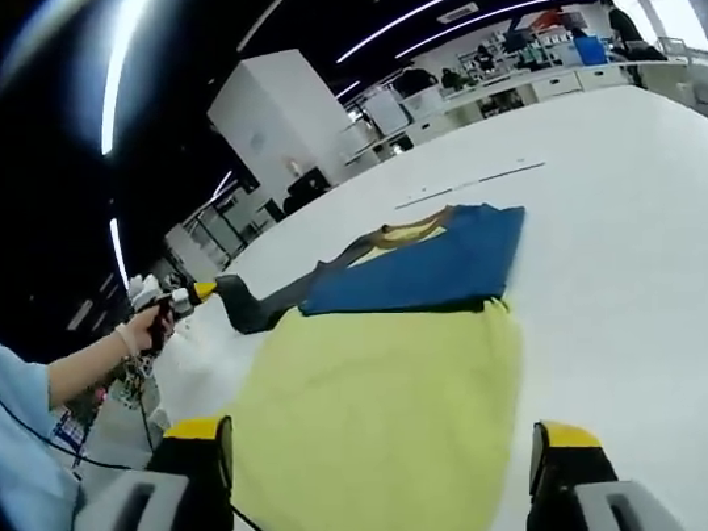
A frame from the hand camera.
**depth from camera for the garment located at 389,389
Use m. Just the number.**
0.198

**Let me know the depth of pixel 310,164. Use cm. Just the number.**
272.6

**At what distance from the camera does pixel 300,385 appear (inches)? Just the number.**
10.7

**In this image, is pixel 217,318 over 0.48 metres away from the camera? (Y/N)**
Y

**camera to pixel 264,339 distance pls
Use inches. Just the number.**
16.7

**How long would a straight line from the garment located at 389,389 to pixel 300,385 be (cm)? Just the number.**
11.8

